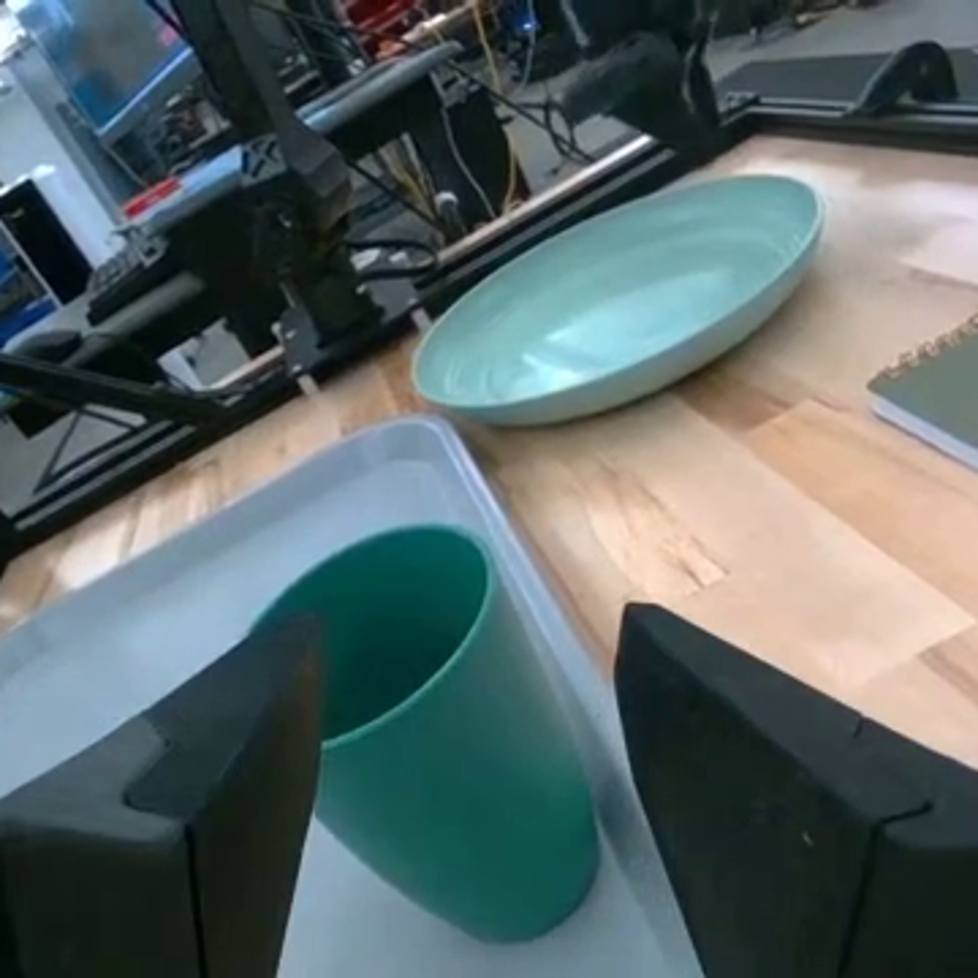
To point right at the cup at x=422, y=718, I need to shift 0.3 cm to the left and 6.4 cm down.
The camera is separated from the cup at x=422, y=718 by 20.1 cm.
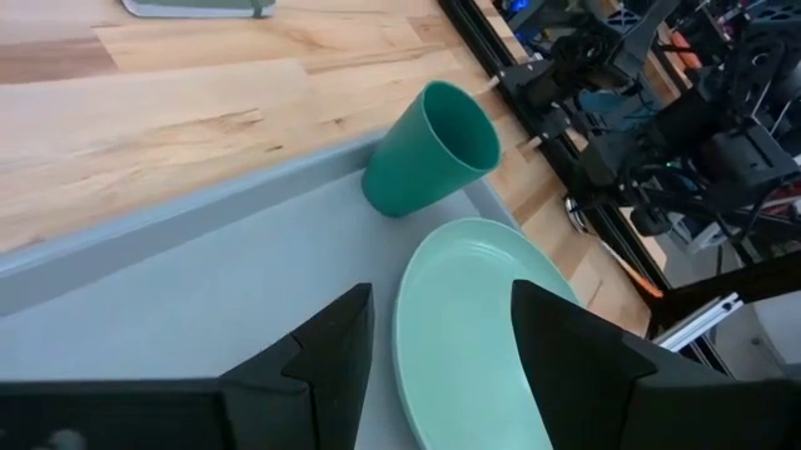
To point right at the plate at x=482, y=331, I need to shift 5.9 cm to the right and 15.4 cm down.
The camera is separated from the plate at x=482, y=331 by 36.1 cm.
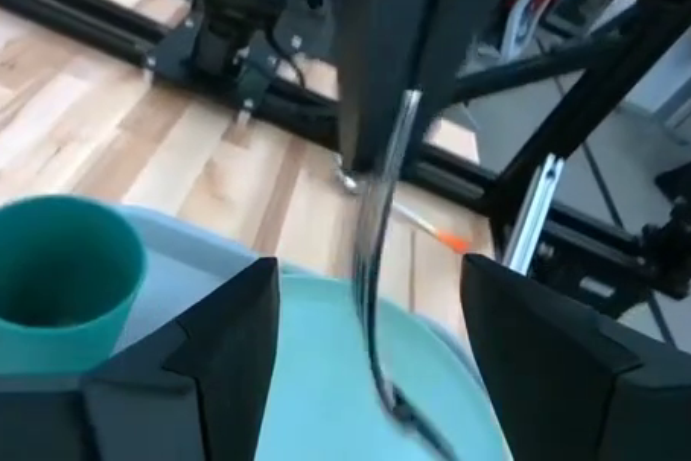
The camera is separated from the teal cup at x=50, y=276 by 27.8 cm.
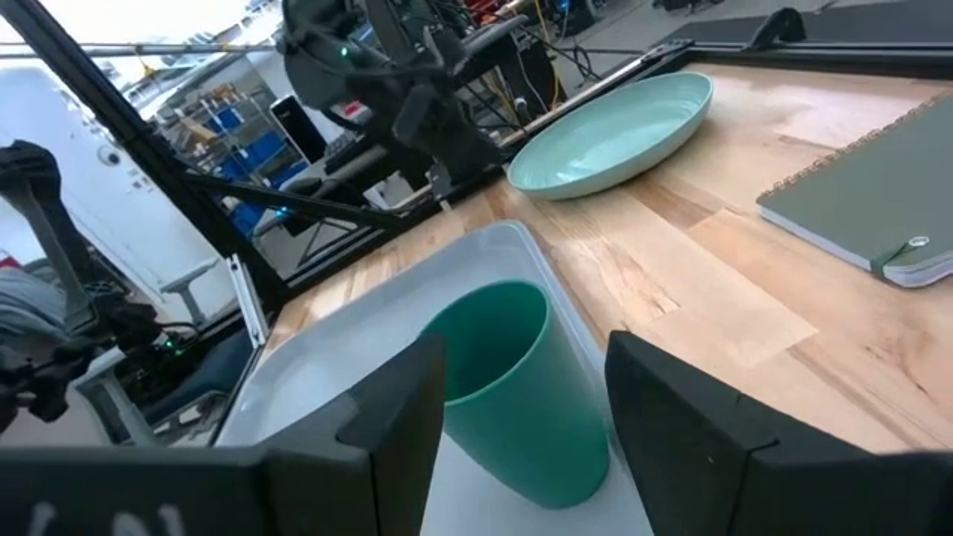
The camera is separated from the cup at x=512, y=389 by 20.1 cm.
